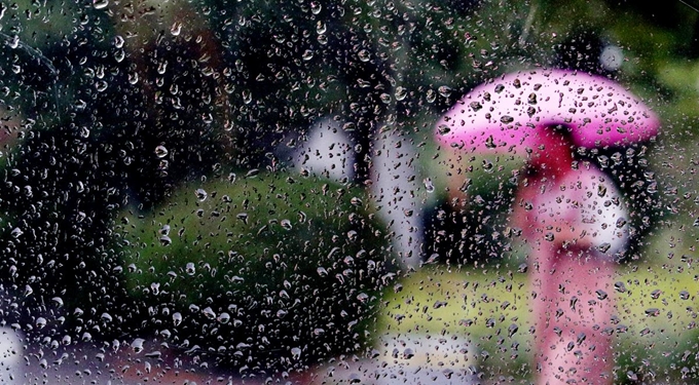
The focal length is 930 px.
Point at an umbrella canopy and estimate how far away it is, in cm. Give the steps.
Pixel: (546, 109)
Opposite edges: (437, 123), (649, 109)
Size in pixels = sqrt((649 - 437)^2 + (123 - 109)^2) = 212 px
Real size ≈ 95.0 cm
Distance from the camera = focal length * real size / size in pixels = 930 * 95.0 / 212 = 416.7 cm
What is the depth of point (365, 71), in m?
4.08
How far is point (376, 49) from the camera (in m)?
4.08
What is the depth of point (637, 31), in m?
4.28
